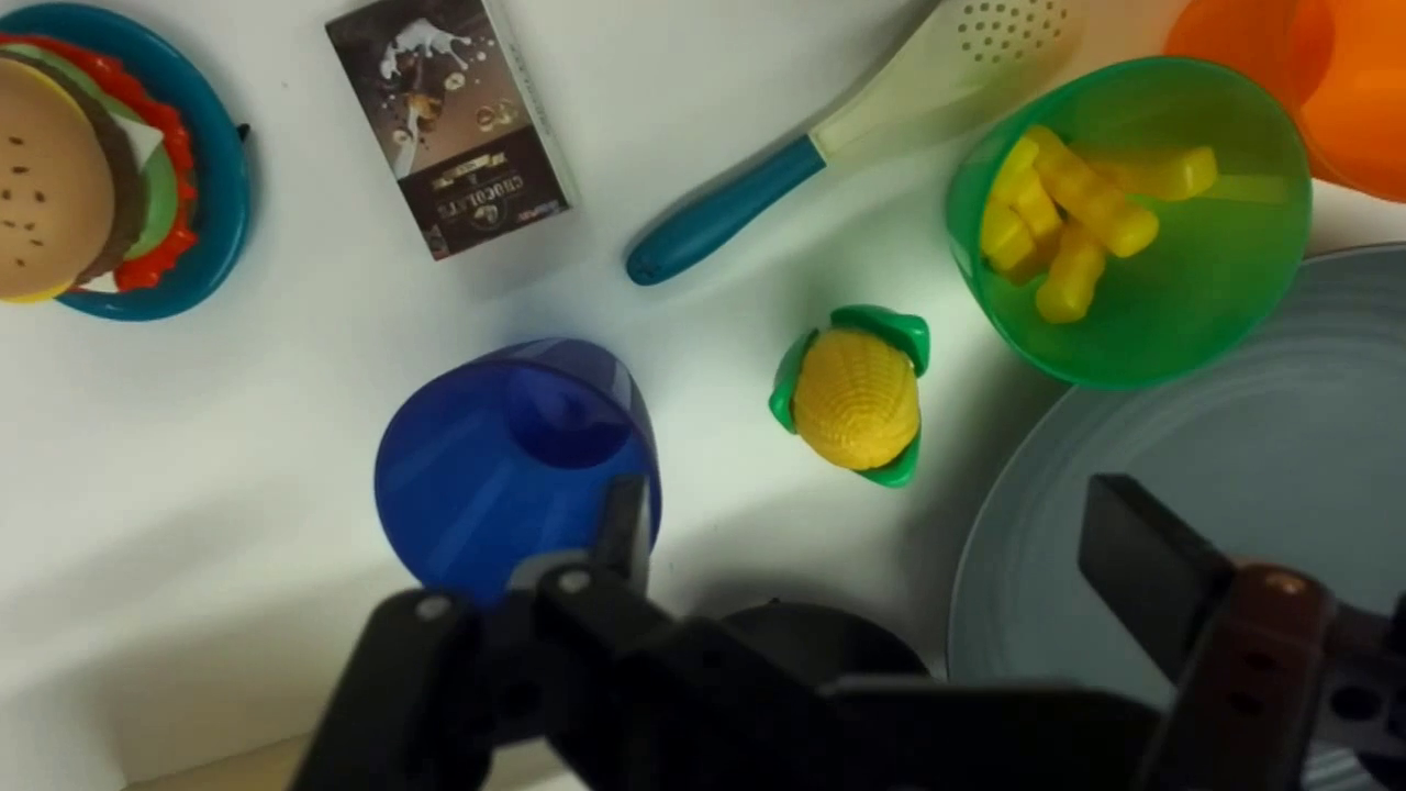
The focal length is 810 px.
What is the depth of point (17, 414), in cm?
29.6
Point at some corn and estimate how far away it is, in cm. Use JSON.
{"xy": [857, 397], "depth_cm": 21.4}
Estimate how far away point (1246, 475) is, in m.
0.289
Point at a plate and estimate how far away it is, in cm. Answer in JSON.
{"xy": [1044, 539], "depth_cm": 29.6}
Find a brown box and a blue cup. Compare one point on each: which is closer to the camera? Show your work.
Brown box: pixel (452, 132), depth ≈ 24.4 cm
Blue cup: pixel (493, 471), depth ≈ 27.6 cm
Compare the depths: 24.4 < 27.6
Closer to the camera: brown box
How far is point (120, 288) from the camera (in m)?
0.258
